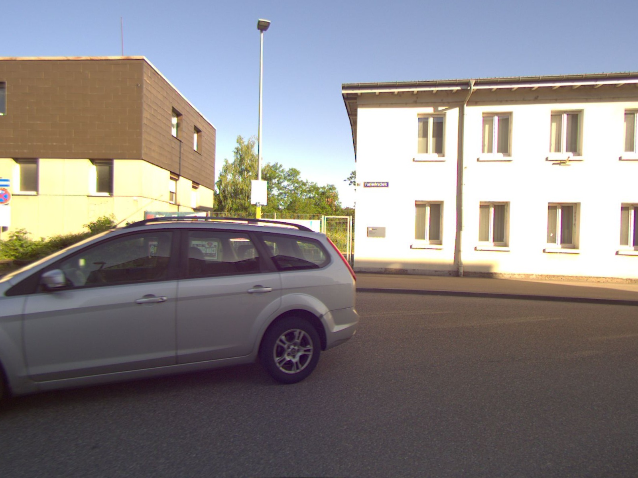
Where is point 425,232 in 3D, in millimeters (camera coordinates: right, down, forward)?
(3881, -239, 14549)

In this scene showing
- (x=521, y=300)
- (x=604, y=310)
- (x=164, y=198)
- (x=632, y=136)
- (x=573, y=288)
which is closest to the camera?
(x=604, y=310)

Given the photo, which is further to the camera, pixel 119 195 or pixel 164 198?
pixel 164 198

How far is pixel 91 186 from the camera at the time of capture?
1494cm

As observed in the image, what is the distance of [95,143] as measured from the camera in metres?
14.4

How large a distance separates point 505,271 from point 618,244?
3807 millimetres

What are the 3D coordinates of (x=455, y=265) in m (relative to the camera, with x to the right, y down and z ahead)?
(4.81, 0.90, 14.11)

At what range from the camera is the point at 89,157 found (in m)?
14.7

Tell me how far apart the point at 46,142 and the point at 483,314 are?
15926mm

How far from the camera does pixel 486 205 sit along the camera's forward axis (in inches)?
562

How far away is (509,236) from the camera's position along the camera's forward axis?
1391 cm

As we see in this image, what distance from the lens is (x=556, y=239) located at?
1405 centimetres

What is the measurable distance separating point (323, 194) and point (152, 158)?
113ft

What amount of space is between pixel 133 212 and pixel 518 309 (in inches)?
510

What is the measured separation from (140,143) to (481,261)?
1314 centimetres

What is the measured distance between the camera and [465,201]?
14.1 meters

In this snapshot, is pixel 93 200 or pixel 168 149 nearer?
pixel 93 200

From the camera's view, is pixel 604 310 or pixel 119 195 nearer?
pixel 604 310

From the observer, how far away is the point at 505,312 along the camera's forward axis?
7.84m

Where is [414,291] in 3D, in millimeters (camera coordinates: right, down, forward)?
(2447, 1294, 10168)

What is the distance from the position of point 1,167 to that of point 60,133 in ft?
8.39

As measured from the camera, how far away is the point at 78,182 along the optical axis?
14.5m

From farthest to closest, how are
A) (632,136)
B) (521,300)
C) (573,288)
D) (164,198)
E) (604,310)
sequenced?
(164,198), (632,136), (573,288), (521,300), (604,310)
